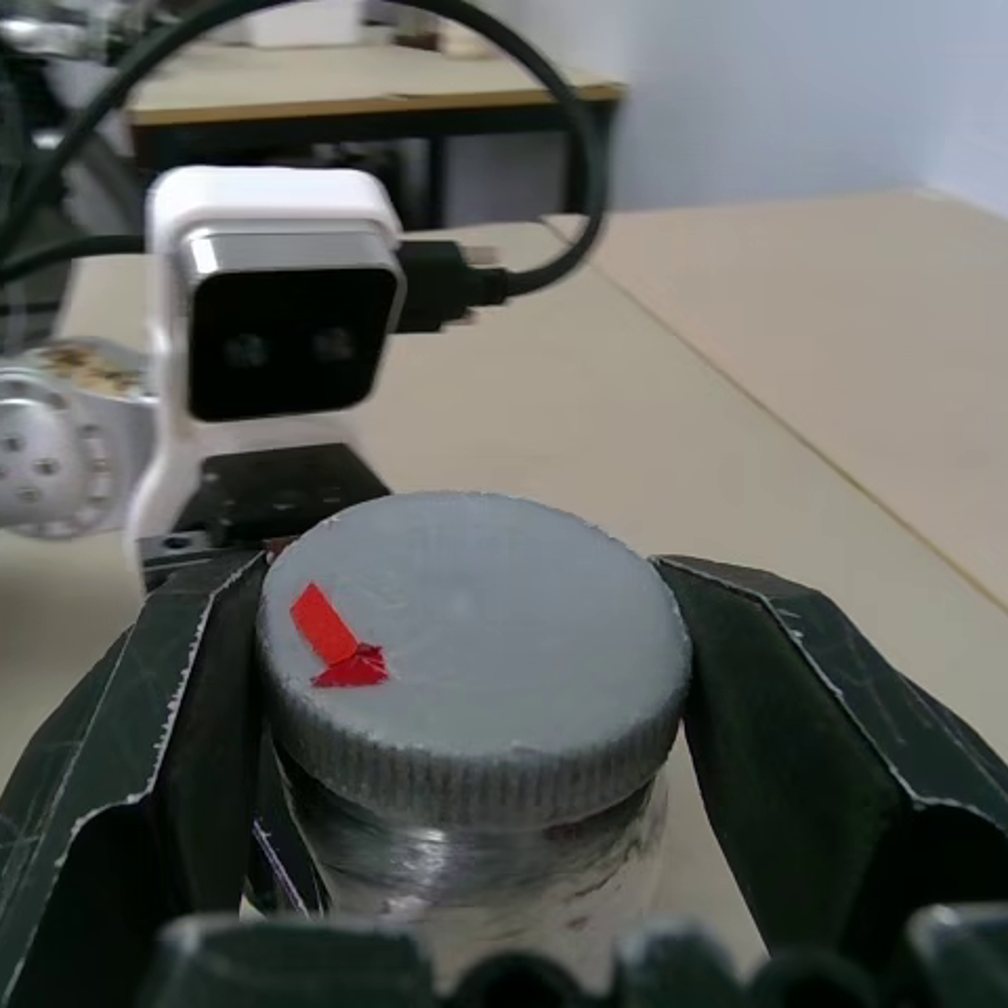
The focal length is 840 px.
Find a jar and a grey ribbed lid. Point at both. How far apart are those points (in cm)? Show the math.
Jar: at (475, 786), depth ≈ 7.6 cm
Grey ribbed lid: at (526, 708), depth ≈ 7.8 cm
Offset in the image plane ≈ 0.8 cm
Depth offset = 7.8 - 7.6 = 0.2 cm
Total distance = √(offset in the image plane² + depth offset²) = √(0.8² + 0.2²) = 0.8 cm
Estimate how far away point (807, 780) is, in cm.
6.9
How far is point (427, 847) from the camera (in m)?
0.08
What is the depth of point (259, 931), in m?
0.05
